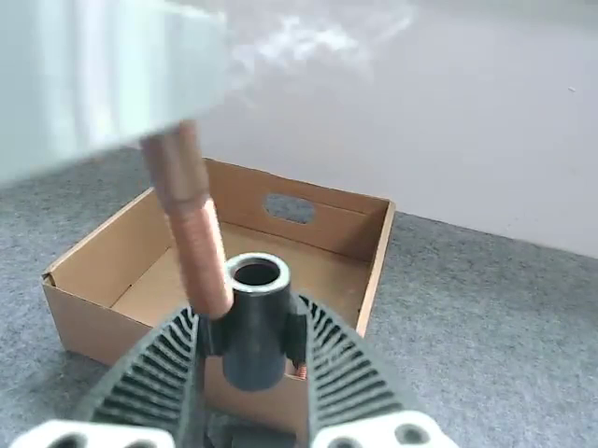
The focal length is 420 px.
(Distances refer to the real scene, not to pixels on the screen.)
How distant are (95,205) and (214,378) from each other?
267 millimetres

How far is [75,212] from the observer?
1.378 feet

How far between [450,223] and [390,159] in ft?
0.32

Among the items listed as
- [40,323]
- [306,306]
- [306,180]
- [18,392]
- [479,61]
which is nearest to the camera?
[306,306]

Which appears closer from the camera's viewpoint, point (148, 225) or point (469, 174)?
point (148, 225)

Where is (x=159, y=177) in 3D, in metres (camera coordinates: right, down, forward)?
(-0.025, -0.007, 0.079)

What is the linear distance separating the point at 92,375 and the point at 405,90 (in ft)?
1.14

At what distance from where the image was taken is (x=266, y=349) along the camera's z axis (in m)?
0.11

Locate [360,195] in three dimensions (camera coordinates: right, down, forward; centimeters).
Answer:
(5.7, -1.7, 36.1)

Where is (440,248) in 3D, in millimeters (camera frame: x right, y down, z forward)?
(144, 32, 418)

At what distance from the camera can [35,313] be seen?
0.32 meters

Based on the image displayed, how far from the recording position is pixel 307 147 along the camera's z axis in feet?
1.51

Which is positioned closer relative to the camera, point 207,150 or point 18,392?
point 18,392

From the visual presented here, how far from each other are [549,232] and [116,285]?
1.320 feet

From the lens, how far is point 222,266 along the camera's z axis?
0.09 m

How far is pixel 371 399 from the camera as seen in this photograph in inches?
3.31

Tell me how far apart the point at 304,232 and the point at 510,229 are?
0.22m

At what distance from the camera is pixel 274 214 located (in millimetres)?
443

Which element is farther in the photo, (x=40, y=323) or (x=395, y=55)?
(x=395, y=55)

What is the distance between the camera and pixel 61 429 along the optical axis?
0.07 meters

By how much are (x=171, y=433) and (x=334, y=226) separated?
31.3 centimetres

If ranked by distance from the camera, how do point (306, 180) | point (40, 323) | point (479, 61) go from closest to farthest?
point (40, 323) → point (479, 61) → point (306, 180)

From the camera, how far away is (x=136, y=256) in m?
0.33
